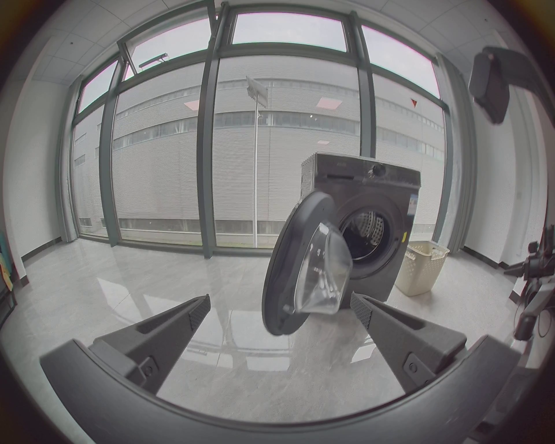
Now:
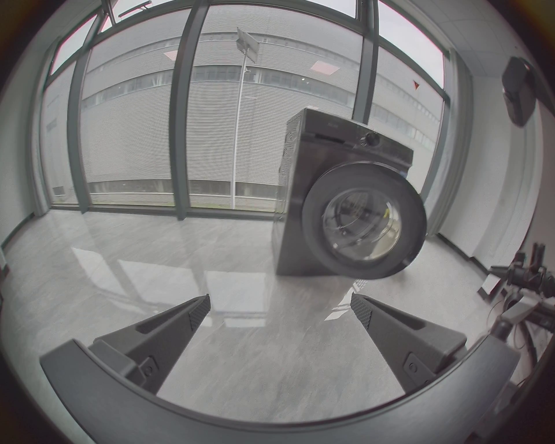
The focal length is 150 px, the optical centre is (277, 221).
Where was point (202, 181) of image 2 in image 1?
[226, 220]
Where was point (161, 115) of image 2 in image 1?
[185, 159]
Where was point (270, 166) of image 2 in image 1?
[288, 204]
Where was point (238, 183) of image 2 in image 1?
[259, 221]
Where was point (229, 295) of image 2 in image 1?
[253, 330]
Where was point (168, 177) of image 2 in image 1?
[195, 217]
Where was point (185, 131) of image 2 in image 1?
[211, 173]
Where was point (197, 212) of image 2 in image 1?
[223, 251]
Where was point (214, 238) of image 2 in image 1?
[239, 275]
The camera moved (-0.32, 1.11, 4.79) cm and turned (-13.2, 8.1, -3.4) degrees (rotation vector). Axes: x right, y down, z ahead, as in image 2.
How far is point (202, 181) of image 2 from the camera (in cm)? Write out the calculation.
Same point in image 1: (226, 220)
Lens distortion: too large to triangulate
Depth by eye ≈ 123.4 cm
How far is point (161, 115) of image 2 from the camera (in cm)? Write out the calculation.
Same point in image 1: (185, 159)
Lens distortion: too large to triangulate
Depth by eye ≈ 87.2 cm
